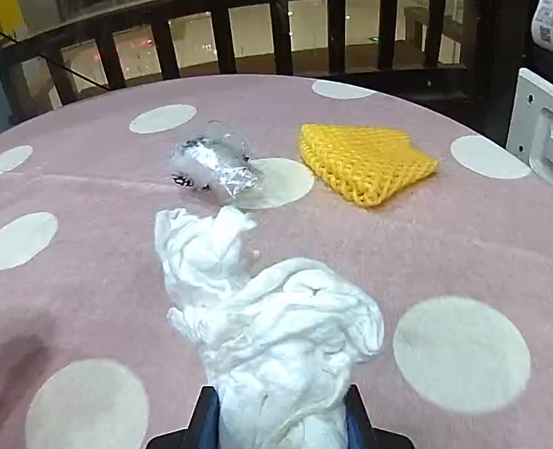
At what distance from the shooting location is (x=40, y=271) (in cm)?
27.4

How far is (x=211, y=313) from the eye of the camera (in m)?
0.119

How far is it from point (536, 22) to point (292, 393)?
579 millimetres

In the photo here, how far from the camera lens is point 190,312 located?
0.128m

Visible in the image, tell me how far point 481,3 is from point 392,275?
3.600 ft

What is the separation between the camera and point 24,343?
22.5cm

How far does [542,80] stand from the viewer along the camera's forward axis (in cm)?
47.8

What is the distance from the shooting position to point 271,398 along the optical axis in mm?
104

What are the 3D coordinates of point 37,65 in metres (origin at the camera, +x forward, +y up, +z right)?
(0.995, 0.439, -0.619)

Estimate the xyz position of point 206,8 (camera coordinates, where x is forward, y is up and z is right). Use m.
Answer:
(0.973, 0.526, -0.167)

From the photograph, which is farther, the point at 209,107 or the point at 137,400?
the point at 209,107

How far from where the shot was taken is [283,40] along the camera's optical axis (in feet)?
3.463

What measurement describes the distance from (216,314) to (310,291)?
2.7 cm

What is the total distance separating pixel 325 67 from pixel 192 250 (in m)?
1.098

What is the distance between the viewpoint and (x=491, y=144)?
35.1 centimetres

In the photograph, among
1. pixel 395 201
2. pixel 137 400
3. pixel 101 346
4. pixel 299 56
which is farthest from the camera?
pixel 299 56

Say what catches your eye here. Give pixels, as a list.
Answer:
- yellow foam net (367, 164)
- crumpled clear plastic wrapper (212, 167)

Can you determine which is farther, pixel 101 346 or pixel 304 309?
pixel 101 346
